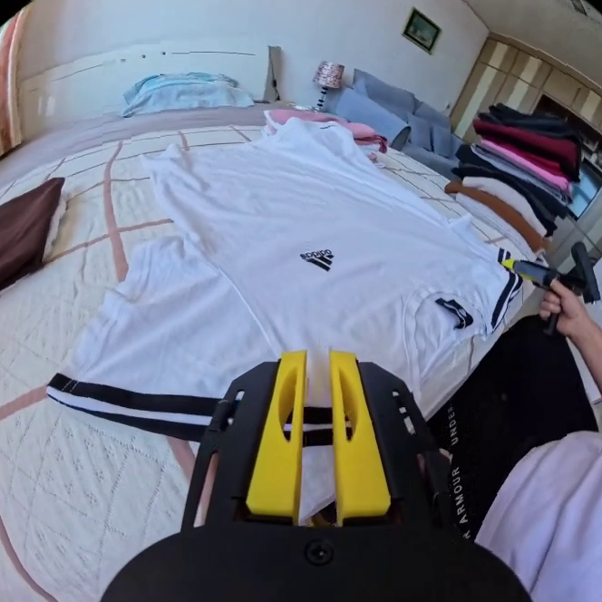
**Is the distance from the camera to the spot at (184, 343) greater than the distance to the spot at (308, 166)?**
No.

**Is the spot at (418, 159) more remote from the camera than the spot at (92, 279)?**
Yes.

**How far apart are the spot at (418, 159) and the spot at (204, 336) in real space, point to point (millimeters)? No need to be exact. Leave out the unit.**
2894

